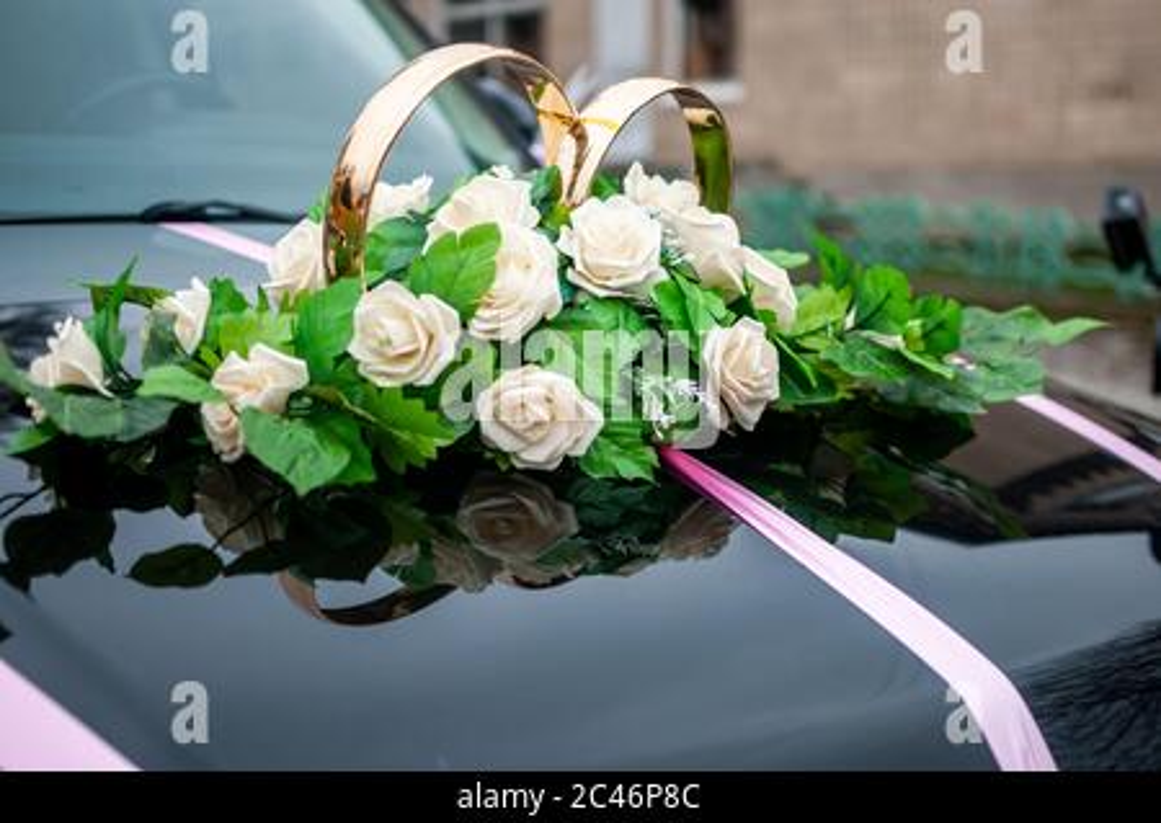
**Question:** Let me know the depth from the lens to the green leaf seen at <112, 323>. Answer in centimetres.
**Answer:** ~137.3 centimetres

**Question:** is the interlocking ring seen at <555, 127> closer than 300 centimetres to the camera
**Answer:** yes

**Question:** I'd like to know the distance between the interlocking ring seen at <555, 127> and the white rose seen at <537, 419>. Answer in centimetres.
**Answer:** ~25.9 centimetres

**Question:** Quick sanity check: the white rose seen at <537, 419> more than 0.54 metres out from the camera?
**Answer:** yes

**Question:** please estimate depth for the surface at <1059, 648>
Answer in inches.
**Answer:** ~49.5 inches

